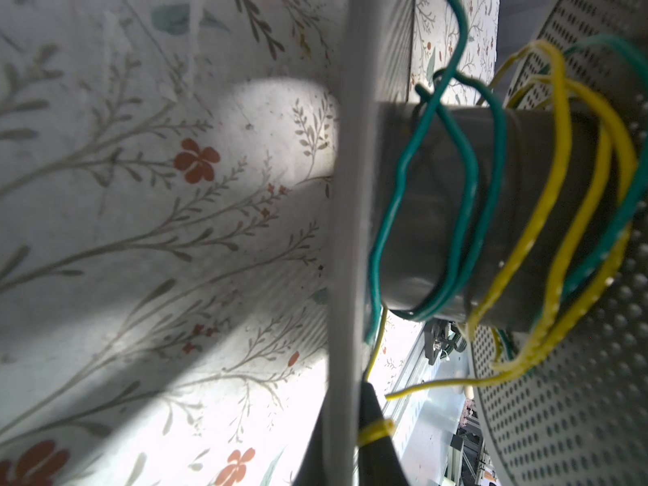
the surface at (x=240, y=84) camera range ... 10 cm
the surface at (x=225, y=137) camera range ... 10 cm
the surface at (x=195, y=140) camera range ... 9 cm
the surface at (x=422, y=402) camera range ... 37 cm
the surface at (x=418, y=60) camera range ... 21 cm
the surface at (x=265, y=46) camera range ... 11 cm
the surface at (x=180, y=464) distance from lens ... 10 cm
